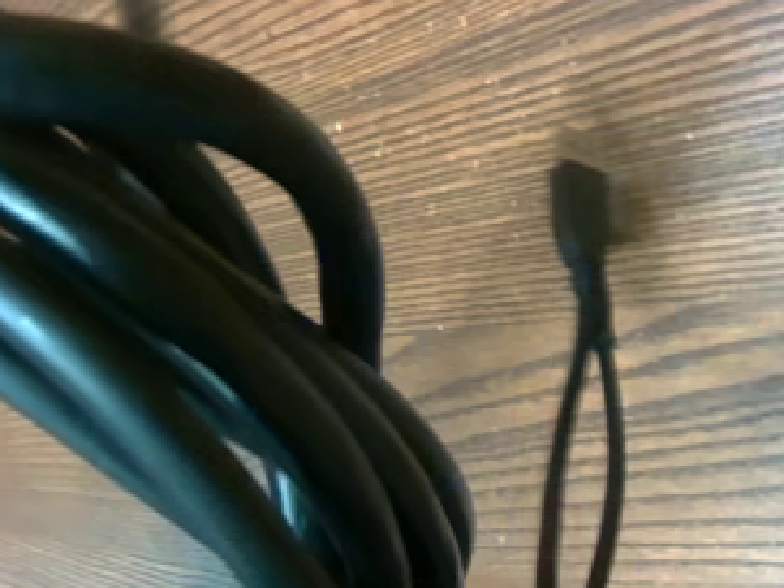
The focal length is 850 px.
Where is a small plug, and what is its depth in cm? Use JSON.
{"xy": [579, 201], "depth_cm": 25.2}
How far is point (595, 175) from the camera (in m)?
0.25
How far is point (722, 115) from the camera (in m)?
0.22
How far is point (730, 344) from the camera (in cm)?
23.7
